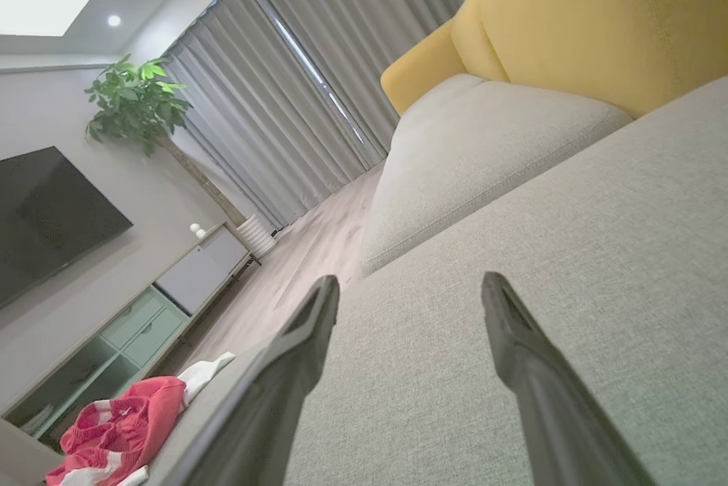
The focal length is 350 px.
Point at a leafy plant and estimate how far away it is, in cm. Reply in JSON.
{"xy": [136, 104], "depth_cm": 270.1}
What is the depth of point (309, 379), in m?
0.082
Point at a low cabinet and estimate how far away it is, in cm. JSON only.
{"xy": [184, 285], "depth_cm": 237.6}
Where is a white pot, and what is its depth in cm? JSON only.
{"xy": [257, 233], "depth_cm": 338.5}
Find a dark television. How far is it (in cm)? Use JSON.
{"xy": [19, 229], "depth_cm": 192.9}
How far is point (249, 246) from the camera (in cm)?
316.4
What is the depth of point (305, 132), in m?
3.673
